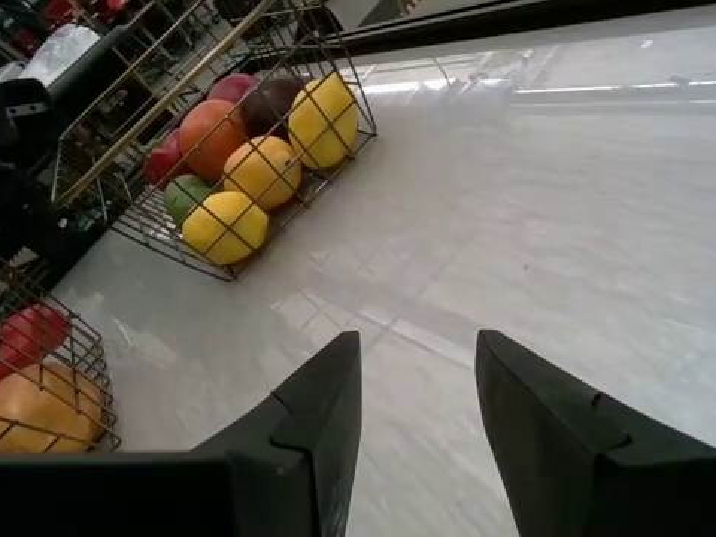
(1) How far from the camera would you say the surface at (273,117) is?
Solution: Looks like 38.7 cm.
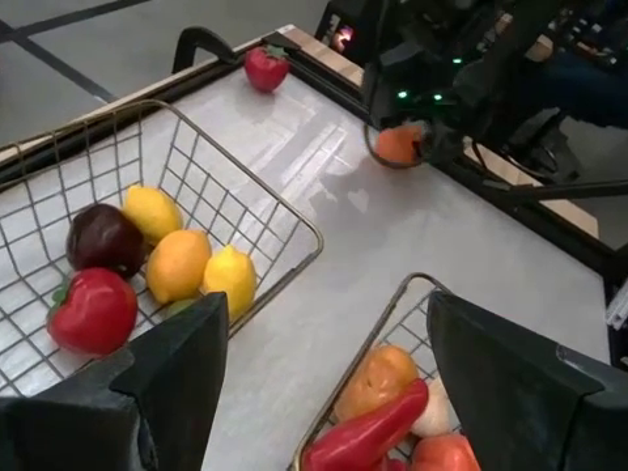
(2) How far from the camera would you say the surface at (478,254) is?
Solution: Looks like 67.3 cm.
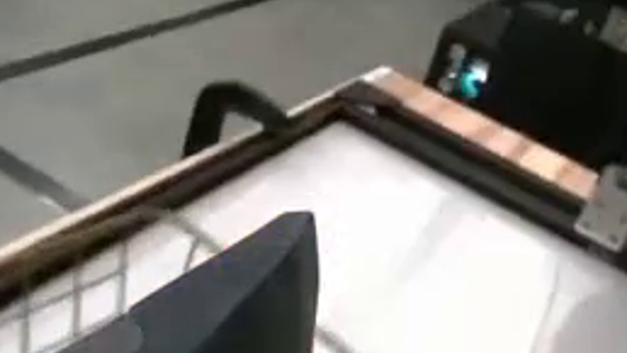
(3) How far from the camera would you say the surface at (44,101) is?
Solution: Looks like 251.6 cm.
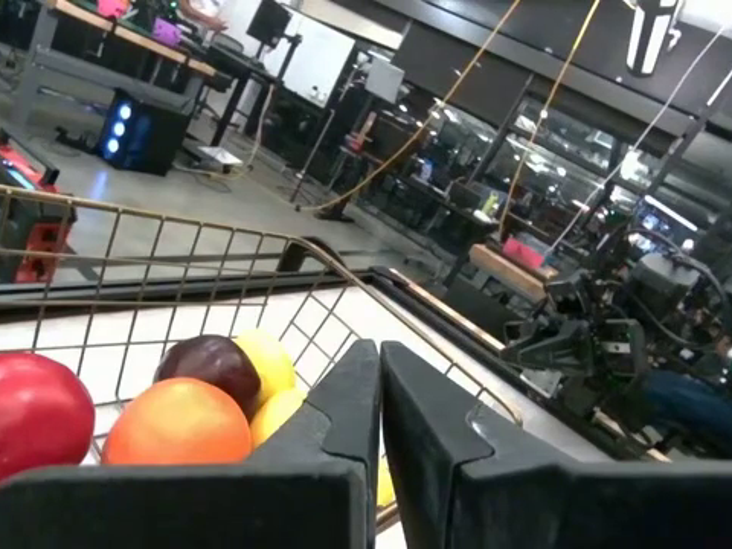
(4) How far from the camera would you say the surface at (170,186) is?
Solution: Looks like 377.1 cm.
